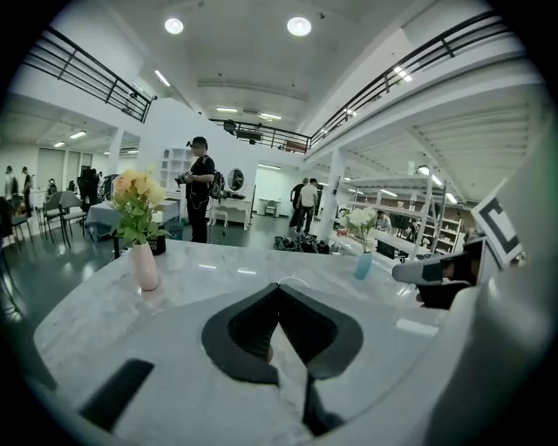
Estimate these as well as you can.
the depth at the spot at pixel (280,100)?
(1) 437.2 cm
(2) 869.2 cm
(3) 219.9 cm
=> 1
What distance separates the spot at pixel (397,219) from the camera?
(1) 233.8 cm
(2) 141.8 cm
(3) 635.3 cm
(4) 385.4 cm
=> 4
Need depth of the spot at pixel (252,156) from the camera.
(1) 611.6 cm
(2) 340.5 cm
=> 2
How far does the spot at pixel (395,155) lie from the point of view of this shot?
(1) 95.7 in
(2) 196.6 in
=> 1
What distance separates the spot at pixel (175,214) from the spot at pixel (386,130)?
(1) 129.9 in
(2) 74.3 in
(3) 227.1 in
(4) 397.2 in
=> 1
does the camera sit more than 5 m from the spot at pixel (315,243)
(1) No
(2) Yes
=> 1
